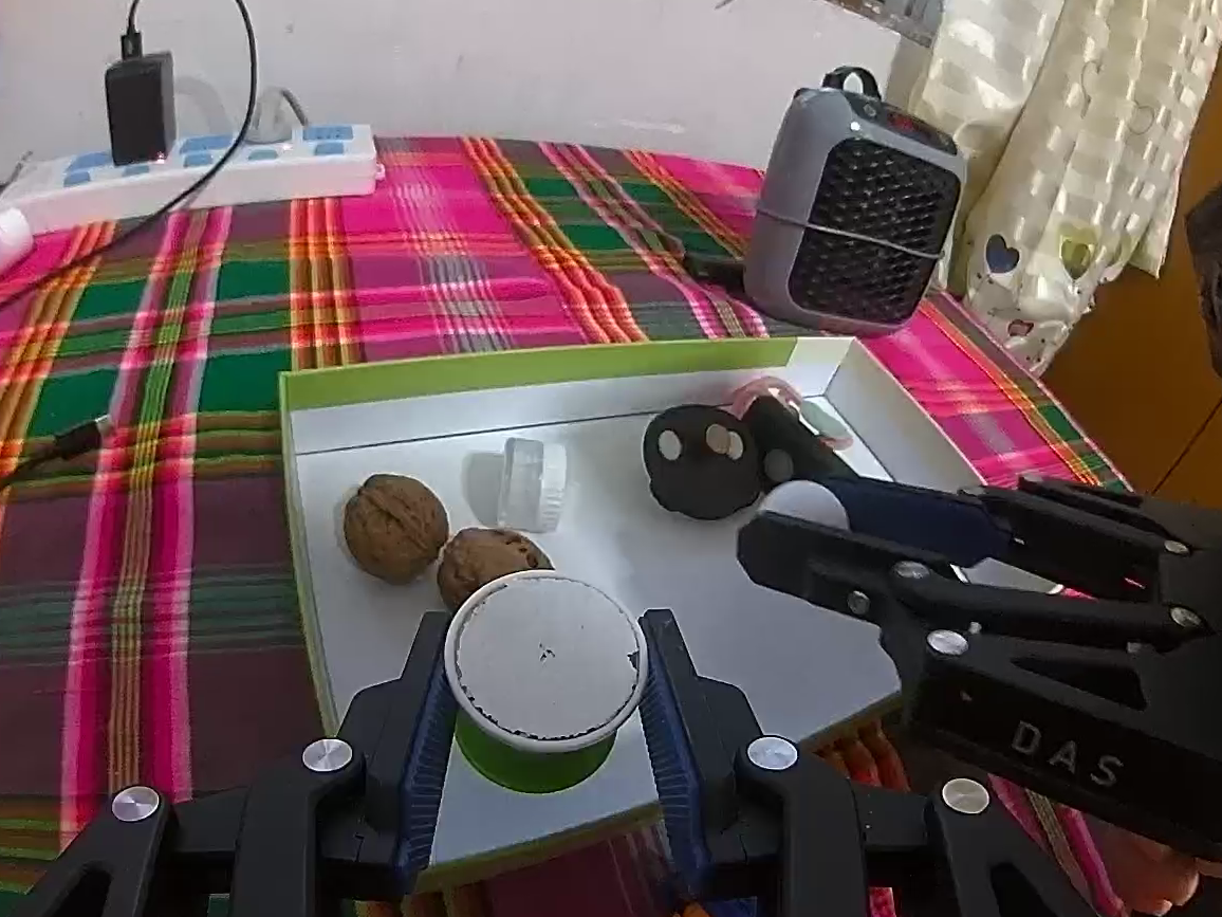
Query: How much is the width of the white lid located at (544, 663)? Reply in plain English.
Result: 1.3 in or so.
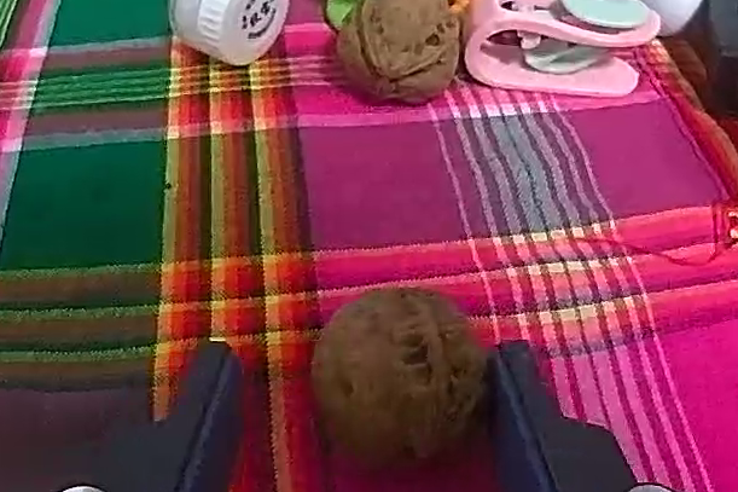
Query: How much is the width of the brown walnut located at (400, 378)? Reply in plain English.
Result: 1.1 in or so.
